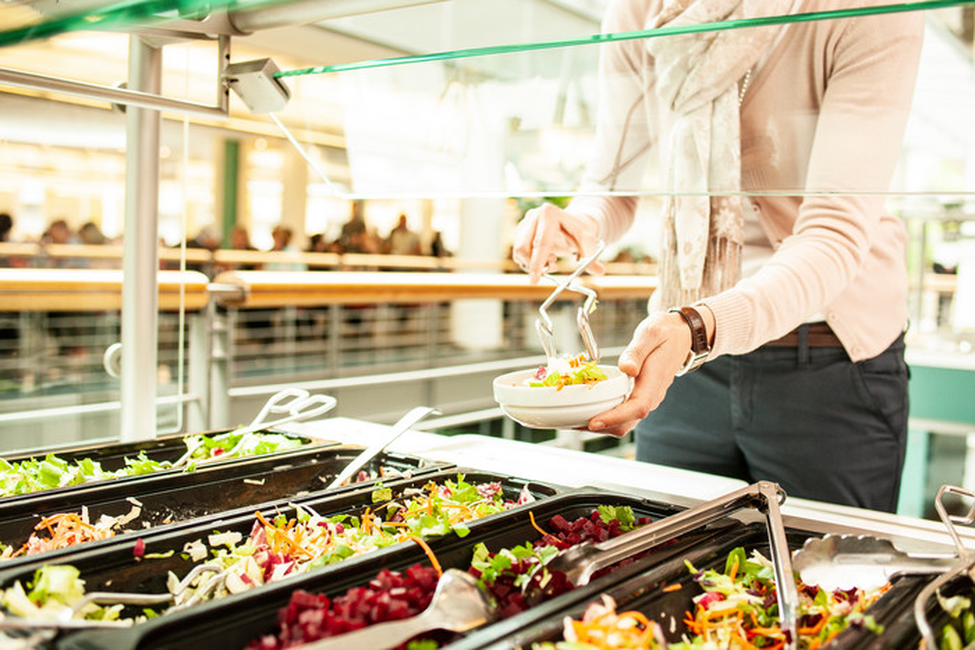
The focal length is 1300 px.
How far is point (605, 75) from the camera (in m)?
1.379
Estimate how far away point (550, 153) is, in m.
1.508
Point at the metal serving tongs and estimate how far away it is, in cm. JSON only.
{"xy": [275, 407], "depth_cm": 169.4}
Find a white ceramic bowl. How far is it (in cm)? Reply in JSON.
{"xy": [559, 400], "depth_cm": 129.7}
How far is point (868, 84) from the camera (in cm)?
149.6
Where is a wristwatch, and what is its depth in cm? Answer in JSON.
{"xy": [695, 340], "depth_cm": 142.4}
